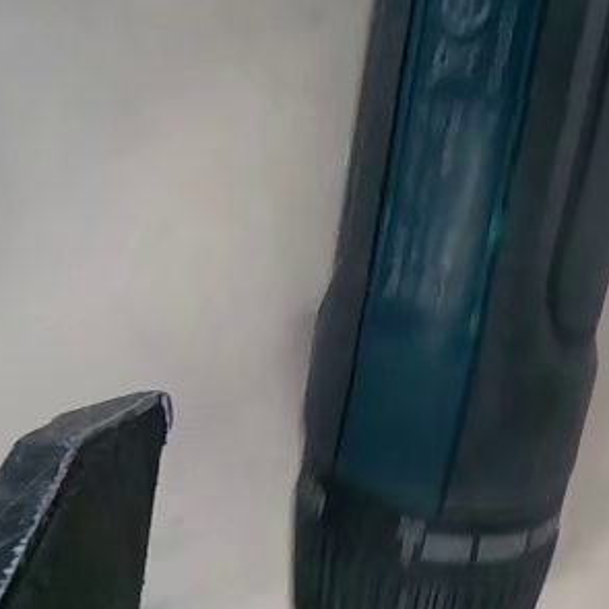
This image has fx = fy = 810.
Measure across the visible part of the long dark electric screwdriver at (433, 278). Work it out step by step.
True span ≈ 3.3 cm
Edges: (336, 257), (600, 315)
Span in pixels = √((600 - 336)² + (315 - 257)²) = 270 px
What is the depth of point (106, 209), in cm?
13.4
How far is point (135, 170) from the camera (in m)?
0.131
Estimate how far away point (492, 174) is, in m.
0.090
